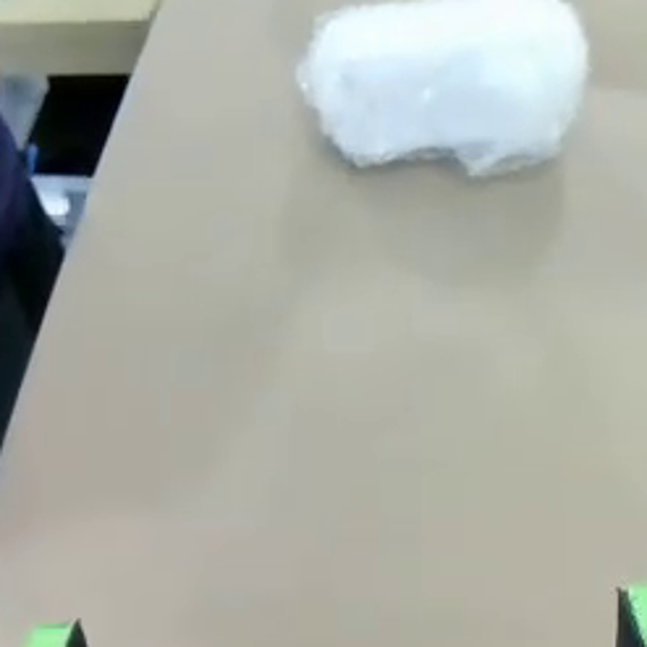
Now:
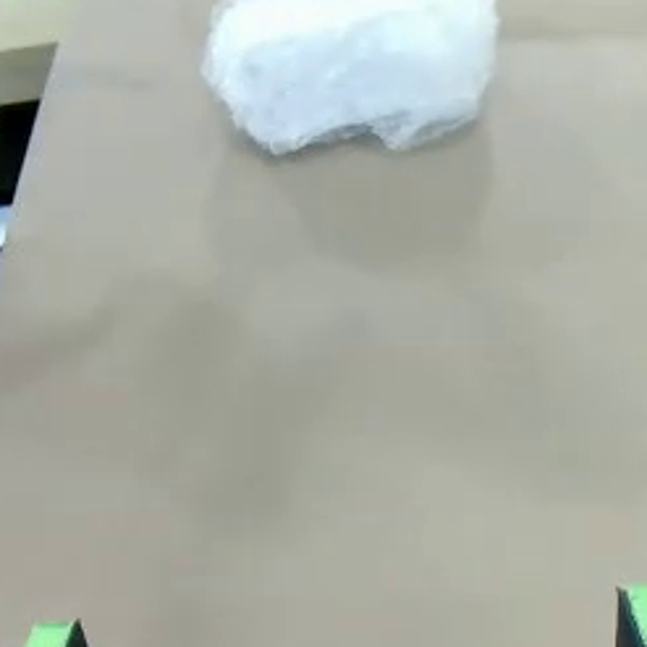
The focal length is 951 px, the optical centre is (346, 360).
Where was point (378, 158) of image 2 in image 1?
[456, 182]
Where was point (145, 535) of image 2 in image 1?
[193, 516]
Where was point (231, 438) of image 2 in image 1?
[288, 433]
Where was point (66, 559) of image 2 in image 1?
[112, 530]
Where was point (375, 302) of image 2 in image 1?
[440, 319]
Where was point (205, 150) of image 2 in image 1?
[288, 152]
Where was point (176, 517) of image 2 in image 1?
[226, 502]
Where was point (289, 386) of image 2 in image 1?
[349, 389]
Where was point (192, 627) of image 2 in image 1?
[230, 610]
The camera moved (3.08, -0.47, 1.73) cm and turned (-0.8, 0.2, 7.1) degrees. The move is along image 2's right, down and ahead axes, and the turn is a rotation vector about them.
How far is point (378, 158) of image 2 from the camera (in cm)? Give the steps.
Match in image 1: (456, 182)
Lens distortion: small
Without the rotation = (456, 182) rotated by (0.8, -0.2, -7.1) degrees = (429, 156)
Disparity in x = 429 - 378 = 51 px
Pixels from centre = 429 - 346 = 83 px
Depth = (focal length * move right - pixels from centre * move ahead) / disparity = (951 * 3.08 - 83 * 1.73) / 51 = (2929.08 - 143.59) / 51 = 2785.49 / 51 = 54.6 cm
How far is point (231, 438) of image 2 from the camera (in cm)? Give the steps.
Match in image 1: (288, 433)
Lens distortion: small
Without the rotation = (288, 433) rotated by (0.8, -0.2, -7.1) degrees = (293, 427)
Disparity in x = 293 - 231 = 62 px
Pixels from centre = 293 - 346 = -53 px
Depth = (focal length * move right - pixels from centre * move ahead) / disparity = (951 * 3.08 - (-53) * 1.73) / 62 = (2929.08 - (-91.69)) / 62 = 3020.77 / 62 = 48.7 cm
